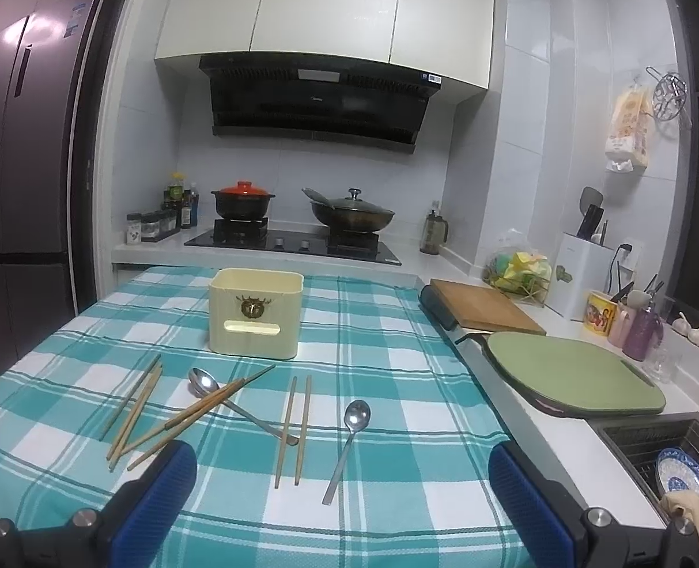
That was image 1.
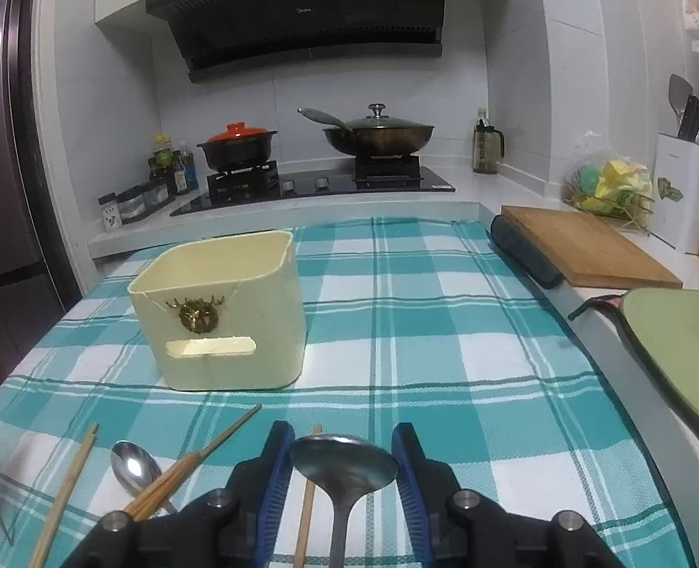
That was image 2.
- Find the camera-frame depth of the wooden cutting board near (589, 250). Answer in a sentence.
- The wooden cutting board near (589, 250) appears at a camera distance of 43.0 centimetres.
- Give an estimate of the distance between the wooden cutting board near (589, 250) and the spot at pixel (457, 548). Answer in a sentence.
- The distance from the wooden cutting board near (589, 250) to the spot at pixel (457, 548) is 50.9 centimetres.
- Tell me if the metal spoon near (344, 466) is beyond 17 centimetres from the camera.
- nope
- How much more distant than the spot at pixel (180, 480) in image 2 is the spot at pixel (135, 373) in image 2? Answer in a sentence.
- The spot at pixel (135, 373) in image 2 sits deeper in the scene than the spot at pixel (180, 480) in image 2, by 13.6 centimetres.
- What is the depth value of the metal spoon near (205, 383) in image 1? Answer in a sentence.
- The metal spoon near (205, 383) in image 1 is at a depth of 46.4 centimetres.
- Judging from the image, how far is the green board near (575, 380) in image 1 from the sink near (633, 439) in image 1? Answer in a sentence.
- Taking depth into account, the green board near (575, 380) in image 1 and the sink near (633, 439) in image 1 are 15.9 centimetres apart.
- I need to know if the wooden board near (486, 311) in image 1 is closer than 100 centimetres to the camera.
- yep
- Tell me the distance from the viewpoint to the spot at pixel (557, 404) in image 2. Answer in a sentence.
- The z-distance from the camera to the spot at pixel (557, 404) in image 2 is 28.7 centimetres.
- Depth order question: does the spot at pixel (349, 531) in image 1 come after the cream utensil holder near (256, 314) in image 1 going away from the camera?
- nope
